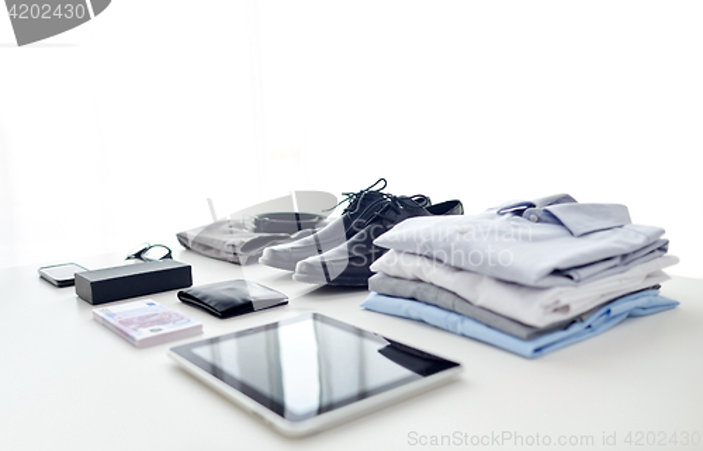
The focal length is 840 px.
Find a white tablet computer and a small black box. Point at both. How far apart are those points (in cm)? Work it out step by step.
White tablet computer: pixel (312, 370), depth ~ 77.7 cm
Small black box: pixel (132, 280), depth ~ 104.0 cm
Offset in the image plane ~ 24.4 cm
Depth offset = 104.0 - 77.7 = 26.3 cm
Straight-line distance = sqrt(offset in the image plane**2 + depth offset**2) = sqrt(24.4**2 + 26.3**2) = 35.9 cm
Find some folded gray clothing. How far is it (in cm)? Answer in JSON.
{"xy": [461, 304], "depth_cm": 88.0}
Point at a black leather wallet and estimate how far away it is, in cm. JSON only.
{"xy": [232, 298], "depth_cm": 98.3}
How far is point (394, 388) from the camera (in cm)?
74.1
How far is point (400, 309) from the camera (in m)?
0.940
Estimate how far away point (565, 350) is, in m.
0.834
